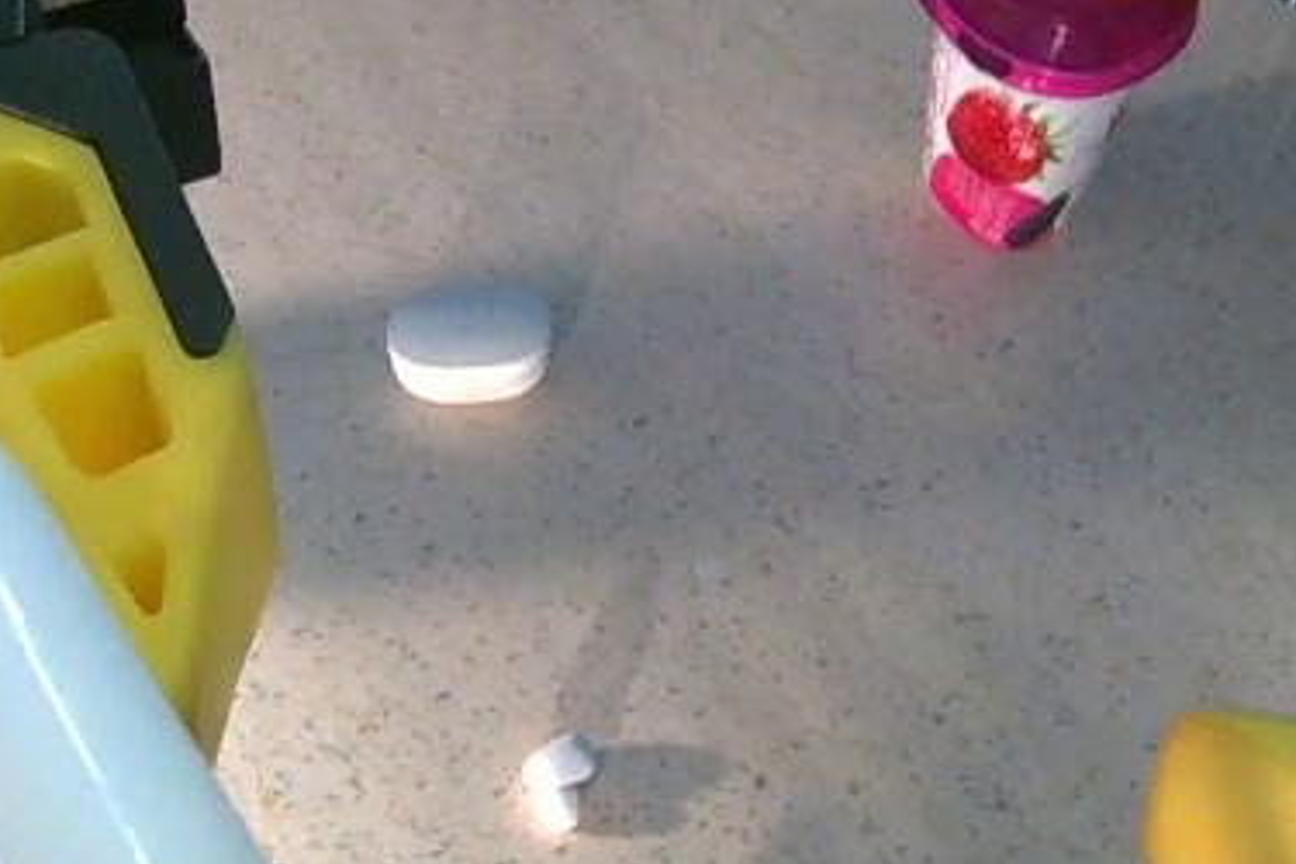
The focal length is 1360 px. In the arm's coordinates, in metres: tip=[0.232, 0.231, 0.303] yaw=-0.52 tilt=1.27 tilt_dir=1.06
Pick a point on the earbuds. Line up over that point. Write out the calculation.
Earbuds: at (561, 768)
Going straight down, the gripper lands: below the image
Error right in the image: about 0.011 m
Error up in the image: about 0.139 m
Image right, in the arm's axes = (cos(yaw), sin(yaw)) = (cos(-0.52), sin(-0.52)) = (0.868, -0.497)
Image up, in the arm's axes = (-sin(yaw), cos(yaw)) = (0.497, 0.868)
Move = error right * image right + error up * image up = 0.011 * (0.868, -0.497) + 0.139 * (0.497, 0.868) = (0.079, 0.115) m
Goal = tip + move = (0.232, 0.231) + (0.079, 0.115) = (0.311, 0.346) m
Length of the move = sqrt(0.079^2 + 0.115^2) = 0.140 m
Already lined up (within 0.02 m)? 0.140 >= 0.02, so no
